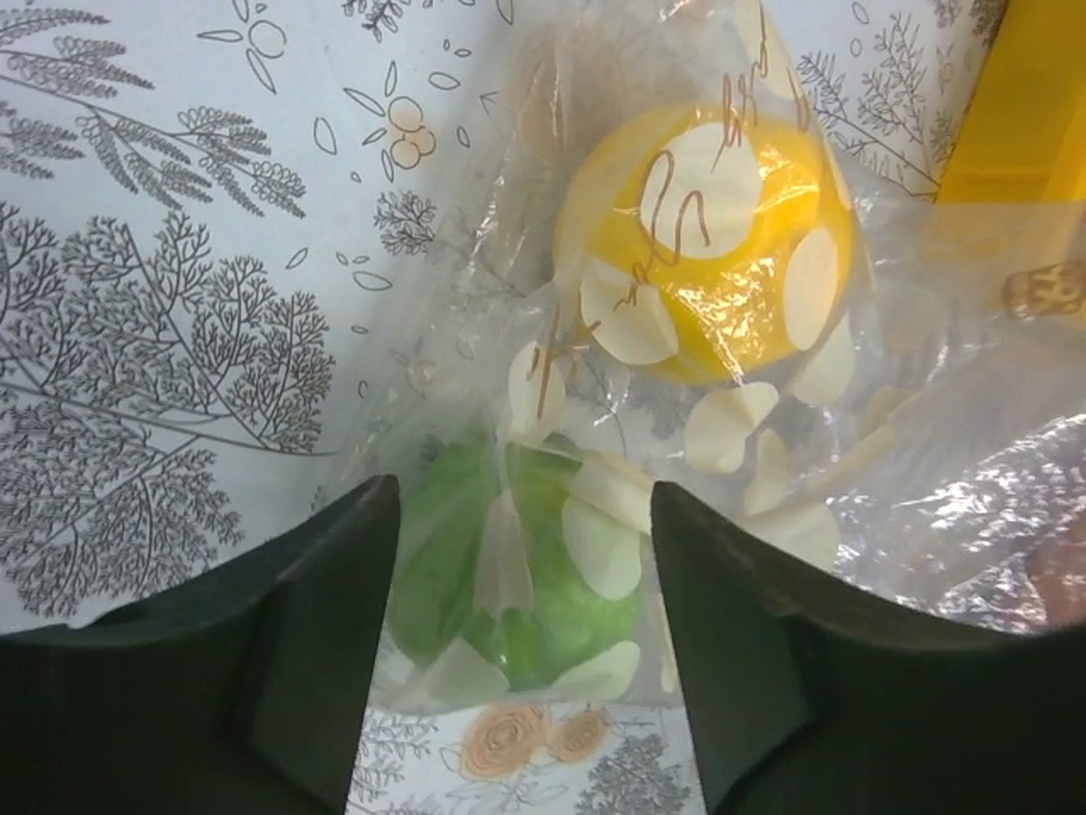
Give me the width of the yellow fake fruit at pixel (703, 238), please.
7.4 cm.
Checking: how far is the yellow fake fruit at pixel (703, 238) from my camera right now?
15.0 cm.
